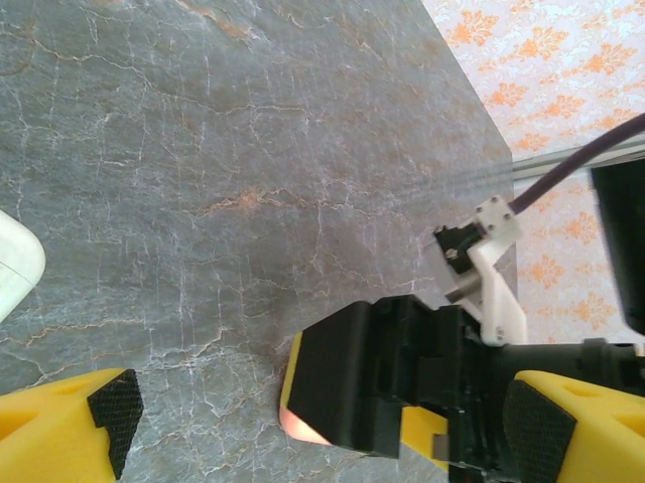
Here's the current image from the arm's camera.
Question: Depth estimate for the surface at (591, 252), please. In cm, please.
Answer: about 65 cm

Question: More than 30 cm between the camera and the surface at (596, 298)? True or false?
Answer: true

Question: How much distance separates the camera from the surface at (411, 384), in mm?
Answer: about 158 mm

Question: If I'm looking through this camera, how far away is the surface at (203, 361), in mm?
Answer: about 189 mm

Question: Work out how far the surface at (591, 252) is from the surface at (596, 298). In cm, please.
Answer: about 8 cm

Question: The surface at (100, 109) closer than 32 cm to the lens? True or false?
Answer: true

